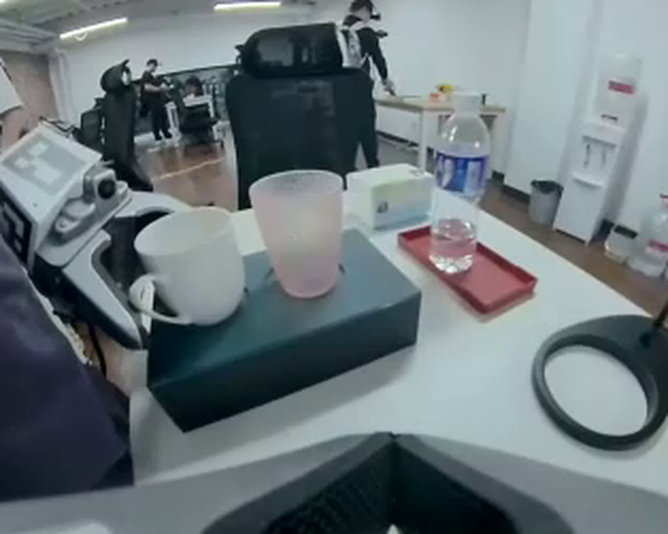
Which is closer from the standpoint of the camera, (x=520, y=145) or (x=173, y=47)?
(x=520, y=145)

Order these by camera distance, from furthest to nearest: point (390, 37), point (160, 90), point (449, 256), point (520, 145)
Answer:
point (160, 90), point (390, 37), point (520, 145), point (449, 256)

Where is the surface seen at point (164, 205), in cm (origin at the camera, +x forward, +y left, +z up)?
(29.5, 16.1, 5.8)

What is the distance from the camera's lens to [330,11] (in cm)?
476.9

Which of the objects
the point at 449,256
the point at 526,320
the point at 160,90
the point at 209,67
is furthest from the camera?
the point at 209,67

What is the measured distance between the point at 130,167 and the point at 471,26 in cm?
322.0

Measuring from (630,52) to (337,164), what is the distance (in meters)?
2.246

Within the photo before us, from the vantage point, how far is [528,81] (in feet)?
6.901

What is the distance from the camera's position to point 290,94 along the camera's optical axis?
1.019 metres

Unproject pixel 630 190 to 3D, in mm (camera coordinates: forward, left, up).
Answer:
(1669, -2090, 589)

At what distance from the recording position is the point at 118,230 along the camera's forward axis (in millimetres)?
270

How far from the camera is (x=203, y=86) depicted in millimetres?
5022

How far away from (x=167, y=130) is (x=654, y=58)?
612.7cm

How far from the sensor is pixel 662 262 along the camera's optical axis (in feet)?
4.678

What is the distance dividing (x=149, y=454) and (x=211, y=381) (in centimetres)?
9.8

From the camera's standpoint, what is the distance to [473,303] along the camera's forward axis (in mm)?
360

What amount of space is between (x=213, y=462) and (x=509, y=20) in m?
3.521

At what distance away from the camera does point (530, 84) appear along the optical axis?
2092 millimetres

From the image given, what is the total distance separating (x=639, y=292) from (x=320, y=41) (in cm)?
214.6

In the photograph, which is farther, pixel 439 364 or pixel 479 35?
pixel 479 35

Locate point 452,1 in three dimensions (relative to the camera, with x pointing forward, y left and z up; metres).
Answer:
(2.693, -1.112, 2.851)

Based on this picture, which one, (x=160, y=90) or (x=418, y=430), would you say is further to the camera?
(x=160, y=90)

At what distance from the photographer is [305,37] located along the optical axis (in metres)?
0.942
